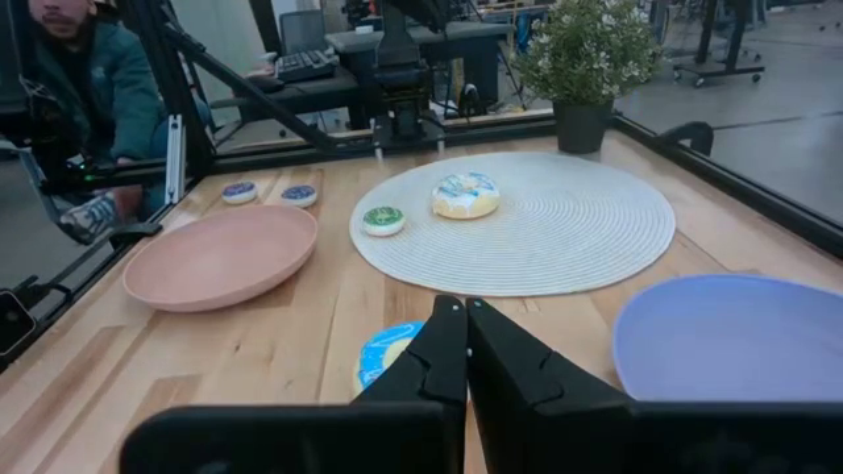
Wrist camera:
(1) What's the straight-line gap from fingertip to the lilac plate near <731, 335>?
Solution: 29 centimeters
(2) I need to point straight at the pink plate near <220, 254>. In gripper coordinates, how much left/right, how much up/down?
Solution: 24 centimeters left and 13 centimeters down
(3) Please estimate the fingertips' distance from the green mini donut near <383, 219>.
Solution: 39 centimeters
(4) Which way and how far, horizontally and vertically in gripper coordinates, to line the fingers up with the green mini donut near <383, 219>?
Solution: 5 centimeters left and 10 centimeters down
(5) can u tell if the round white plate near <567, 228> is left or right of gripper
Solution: Right
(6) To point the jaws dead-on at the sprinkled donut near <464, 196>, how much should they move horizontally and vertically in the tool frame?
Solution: 4 centimeters right and 7 centimeters down
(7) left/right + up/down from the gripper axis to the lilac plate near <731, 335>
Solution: 21 centimeters right and 11 centimeters down
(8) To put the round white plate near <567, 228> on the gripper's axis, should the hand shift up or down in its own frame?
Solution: Down
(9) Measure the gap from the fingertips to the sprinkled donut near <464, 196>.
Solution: 41 centimeters
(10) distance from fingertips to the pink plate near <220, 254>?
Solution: 44 centimeters
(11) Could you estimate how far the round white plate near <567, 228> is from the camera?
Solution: 46 centimeters
